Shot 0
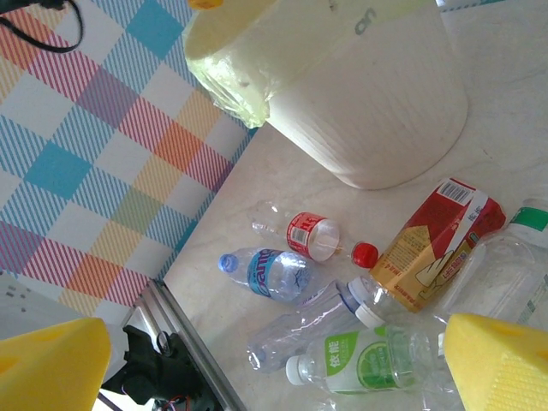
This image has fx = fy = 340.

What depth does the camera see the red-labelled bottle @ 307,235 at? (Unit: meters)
0.455 m
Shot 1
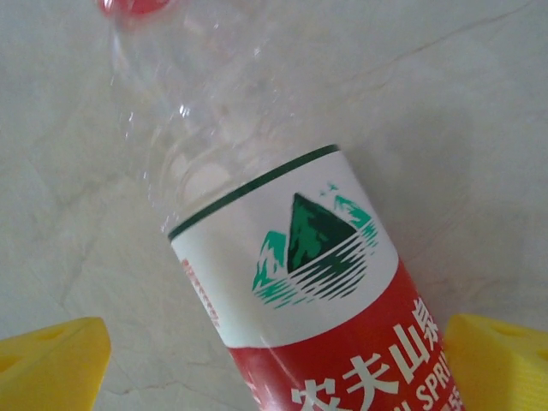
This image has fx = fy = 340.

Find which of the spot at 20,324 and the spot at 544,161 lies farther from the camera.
the spot at 20,324
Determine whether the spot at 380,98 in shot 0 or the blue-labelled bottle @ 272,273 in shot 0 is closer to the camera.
the spot at 380,98 in shot 0
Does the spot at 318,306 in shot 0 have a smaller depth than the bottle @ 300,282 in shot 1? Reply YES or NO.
NO
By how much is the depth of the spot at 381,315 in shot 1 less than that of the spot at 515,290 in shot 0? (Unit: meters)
0.184 m
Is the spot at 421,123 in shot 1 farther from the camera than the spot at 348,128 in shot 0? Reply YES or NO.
NO
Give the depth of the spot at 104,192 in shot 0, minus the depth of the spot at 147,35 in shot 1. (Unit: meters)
0.556 m
